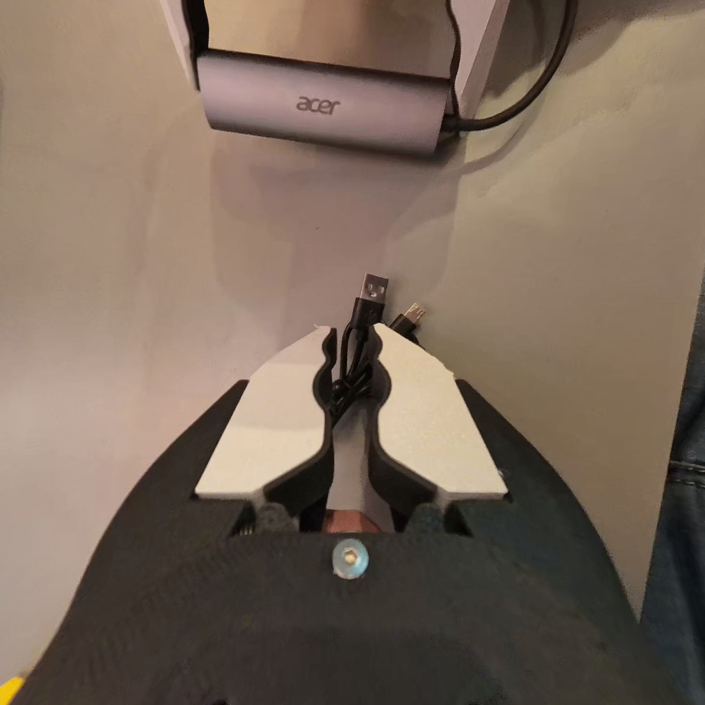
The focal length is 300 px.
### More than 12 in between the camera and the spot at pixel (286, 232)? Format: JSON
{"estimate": false}

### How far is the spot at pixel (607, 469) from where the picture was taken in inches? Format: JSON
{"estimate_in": 5.4}

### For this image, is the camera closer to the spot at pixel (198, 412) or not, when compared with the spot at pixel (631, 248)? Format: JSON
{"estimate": false}

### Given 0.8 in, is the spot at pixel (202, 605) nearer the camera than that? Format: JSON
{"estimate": false}

